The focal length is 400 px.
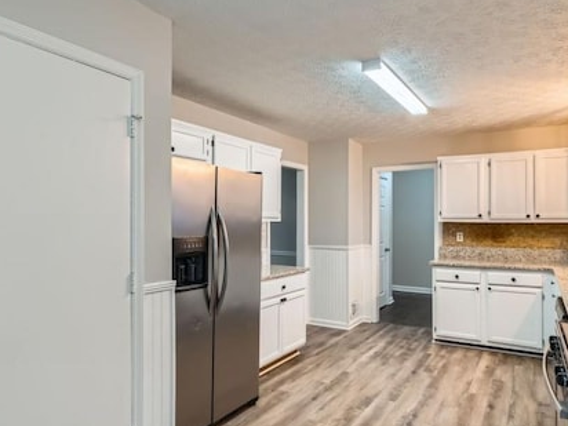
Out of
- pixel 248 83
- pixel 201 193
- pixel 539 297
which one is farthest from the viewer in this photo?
pixel 539 297

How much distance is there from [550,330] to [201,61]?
3814mm

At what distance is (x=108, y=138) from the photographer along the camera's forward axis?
191 centimetres

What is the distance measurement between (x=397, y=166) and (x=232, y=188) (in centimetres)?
306

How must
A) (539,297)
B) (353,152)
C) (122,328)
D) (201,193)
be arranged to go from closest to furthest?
(122,328)
(201,193)
(539,297)
(353,152)

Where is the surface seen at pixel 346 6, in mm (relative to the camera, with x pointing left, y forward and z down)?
(-323, 2026, -1035)

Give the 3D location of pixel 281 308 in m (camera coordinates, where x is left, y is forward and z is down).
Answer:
(0.00, 3.75, 0.88)

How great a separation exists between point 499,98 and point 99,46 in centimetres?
302

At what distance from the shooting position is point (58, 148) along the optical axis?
68.3 inches

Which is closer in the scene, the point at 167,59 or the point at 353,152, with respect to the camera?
the point at 167,59

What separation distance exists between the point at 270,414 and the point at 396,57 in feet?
8.46

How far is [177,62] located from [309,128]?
208 cm

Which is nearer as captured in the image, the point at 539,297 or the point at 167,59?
the point at 167,59

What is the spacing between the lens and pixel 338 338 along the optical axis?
4.66 m

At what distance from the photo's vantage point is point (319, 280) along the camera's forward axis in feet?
17.2

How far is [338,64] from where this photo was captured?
2.75 metres

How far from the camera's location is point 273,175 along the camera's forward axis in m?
3.98

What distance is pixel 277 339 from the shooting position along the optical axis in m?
3.70

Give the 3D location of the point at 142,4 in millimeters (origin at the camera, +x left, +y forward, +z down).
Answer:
(689, 2090, -1031)

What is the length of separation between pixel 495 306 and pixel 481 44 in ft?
8.98

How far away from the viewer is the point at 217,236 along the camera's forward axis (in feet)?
8.73

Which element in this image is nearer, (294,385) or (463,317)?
(294,385)

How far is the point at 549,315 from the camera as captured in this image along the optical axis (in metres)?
3.61
